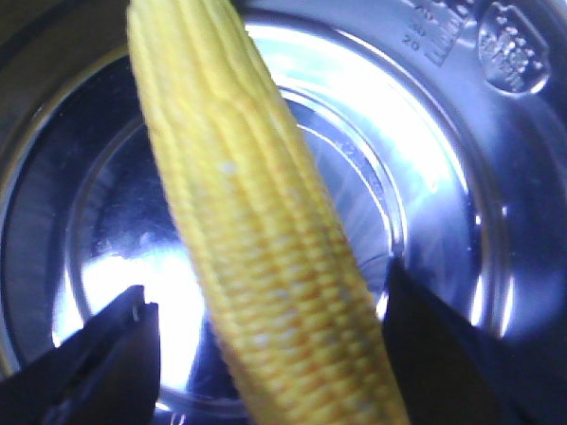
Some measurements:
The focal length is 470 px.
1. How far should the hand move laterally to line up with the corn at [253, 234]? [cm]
Measured sideways from the fingers, the position of the corn is 0.5 cm to the left.
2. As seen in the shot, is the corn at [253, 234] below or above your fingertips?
The corn at [253, 234] appears above the fingertips in the shot.
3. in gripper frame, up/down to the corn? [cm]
The vertical component of the corn's offset from the gripper axis, in the wrist image, is 2.4 cm up.
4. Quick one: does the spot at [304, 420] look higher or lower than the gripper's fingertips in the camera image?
In the camera image, the spot at [304, 420] appears lower than the gripper's fingertips.
